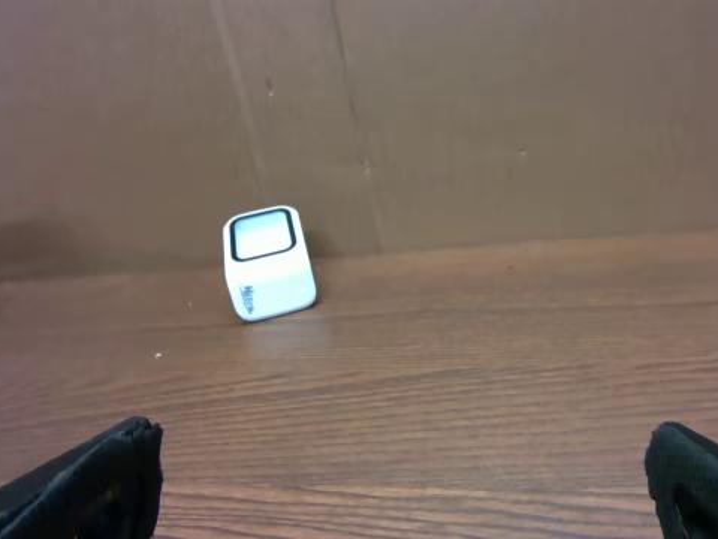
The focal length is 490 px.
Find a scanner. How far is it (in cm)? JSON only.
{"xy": [267, 262], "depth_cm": 51.9}
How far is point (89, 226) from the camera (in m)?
0.721
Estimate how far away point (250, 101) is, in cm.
59.6
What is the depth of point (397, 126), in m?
0.583
